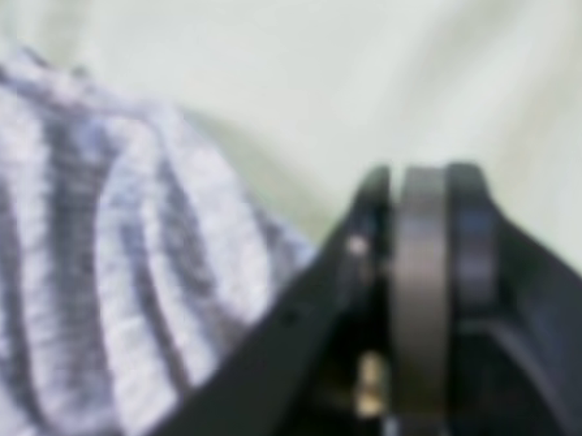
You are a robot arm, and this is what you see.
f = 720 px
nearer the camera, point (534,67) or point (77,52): point (534,67)
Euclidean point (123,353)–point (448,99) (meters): 0.105
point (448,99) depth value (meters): 0.193
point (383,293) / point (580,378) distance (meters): 0.032
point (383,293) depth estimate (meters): 0.093
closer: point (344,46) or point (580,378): point (580,378)
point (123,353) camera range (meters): 0.176
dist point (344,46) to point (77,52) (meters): 0.114
